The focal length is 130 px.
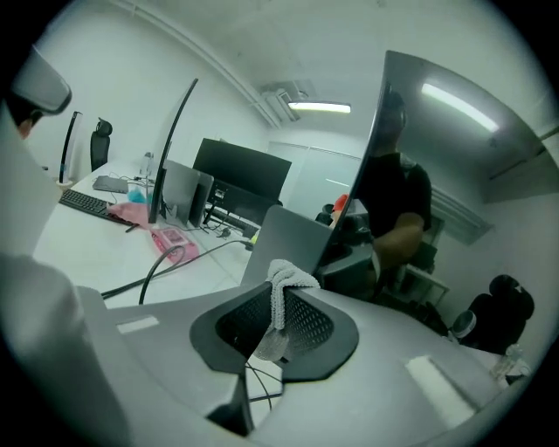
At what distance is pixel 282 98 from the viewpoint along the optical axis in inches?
85.74

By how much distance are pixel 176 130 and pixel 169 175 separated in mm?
1873

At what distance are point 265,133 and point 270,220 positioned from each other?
12.273 ft

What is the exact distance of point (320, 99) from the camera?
2.36m

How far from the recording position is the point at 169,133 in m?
0.21

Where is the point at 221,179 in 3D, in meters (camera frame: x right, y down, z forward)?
(-0.335, -0.224, 0.703)

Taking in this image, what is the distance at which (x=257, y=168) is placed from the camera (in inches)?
26.36

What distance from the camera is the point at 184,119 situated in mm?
1633

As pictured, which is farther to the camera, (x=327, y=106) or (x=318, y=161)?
(x=318, y=161)

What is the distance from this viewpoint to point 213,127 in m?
2.12

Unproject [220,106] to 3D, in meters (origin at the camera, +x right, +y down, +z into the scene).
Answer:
(-1.170, -2.220, 1.992)

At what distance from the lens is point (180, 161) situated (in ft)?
6.30

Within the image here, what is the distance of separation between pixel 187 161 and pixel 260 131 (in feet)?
6.58

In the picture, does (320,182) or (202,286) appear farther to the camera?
(320,182)

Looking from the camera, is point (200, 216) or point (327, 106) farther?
point (327, 106)

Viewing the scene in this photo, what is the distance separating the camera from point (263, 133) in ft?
10.35

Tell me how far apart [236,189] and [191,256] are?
1.400ft
